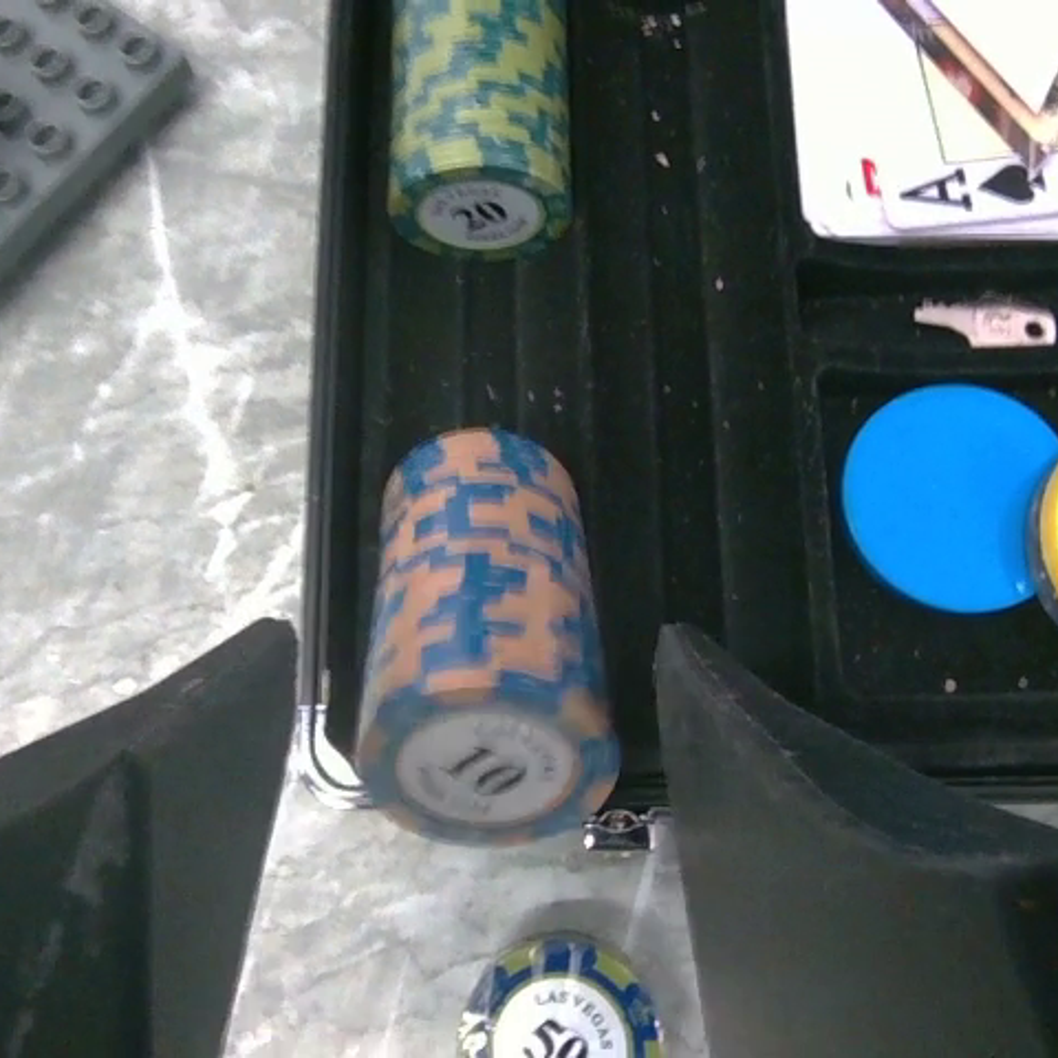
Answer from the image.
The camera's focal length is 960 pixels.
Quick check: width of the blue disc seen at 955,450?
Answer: 3.8 cm
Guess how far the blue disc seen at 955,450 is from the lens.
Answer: 20.4 cm
